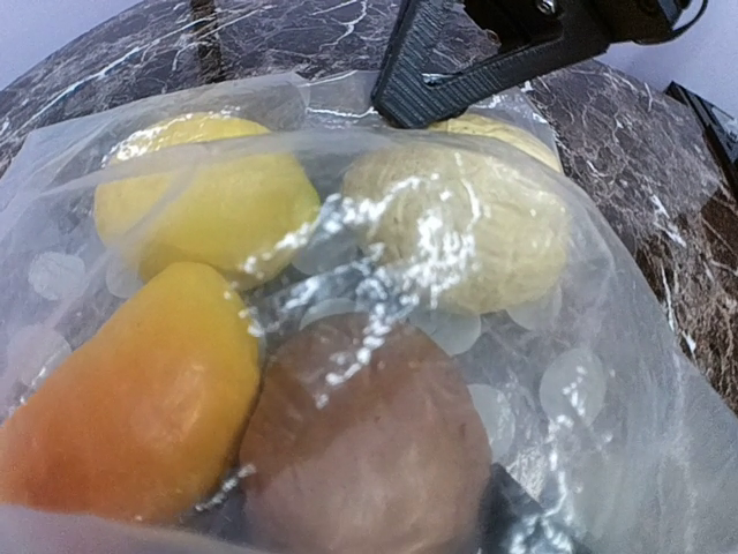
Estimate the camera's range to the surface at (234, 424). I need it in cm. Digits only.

9.2

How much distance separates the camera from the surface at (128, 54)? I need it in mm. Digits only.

279

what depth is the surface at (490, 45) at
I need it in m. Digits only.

0.317

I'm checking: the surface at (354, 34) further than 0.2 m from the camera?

yes

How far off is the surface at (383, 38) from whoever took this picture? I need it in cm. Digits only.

30.0

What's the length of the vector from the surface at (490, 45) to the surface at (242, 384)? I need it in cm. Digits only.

36.5

